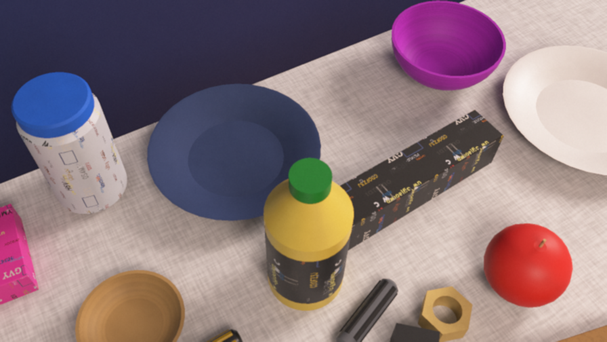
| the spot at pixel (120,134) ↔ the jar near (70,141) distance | 57.0 centimeters |
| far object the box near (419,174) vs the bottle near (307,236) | The box |
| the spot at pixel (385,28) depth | 119.2 centimeters |
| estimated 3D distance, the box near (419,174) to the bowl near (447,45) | 22.8 centimeters |
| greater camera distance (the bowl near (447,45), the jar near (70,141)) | The bowl |
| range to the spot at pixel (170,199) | 54.6 centimeters |
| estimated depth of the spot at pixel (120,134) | 102.6 centimeters |
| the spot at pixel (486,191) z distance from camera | 58.4 centimeters |
